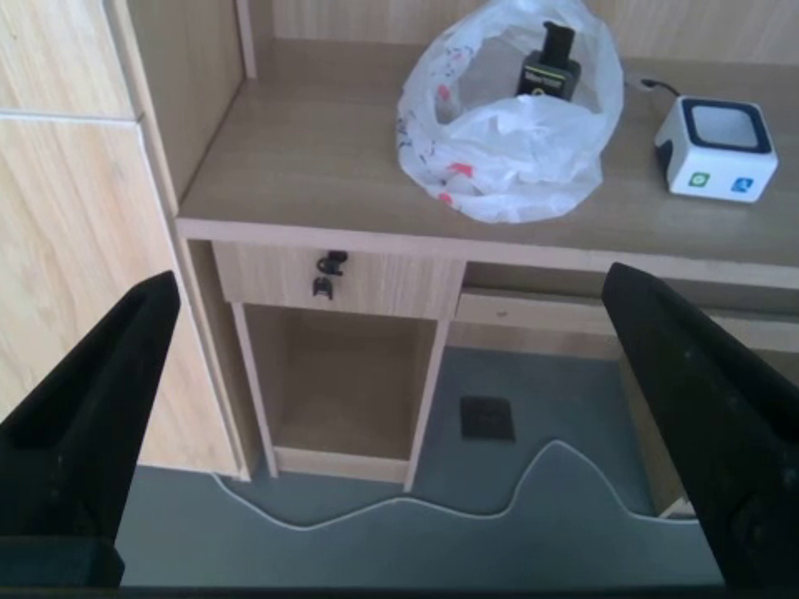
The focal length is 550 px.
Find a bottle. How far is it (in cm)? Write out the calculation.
Pixel: (550, 69)
Edge pixels: (528, 56), (580, 69)
Apparent size = √((580 − 528)² + (69 − 56)²) = 54 px
Actual size ≈ 5.6 cm
Depth = focal length × actual size / apparent size = 550 × 5.6 / 54 = 57.0 cm
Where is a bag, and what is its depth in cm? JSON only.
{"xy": [498, 148], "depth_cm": 48.7}
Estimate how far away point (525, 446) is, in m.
1.05
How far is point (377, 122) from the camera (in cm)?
65.8
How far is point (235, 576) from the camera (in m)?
0.91
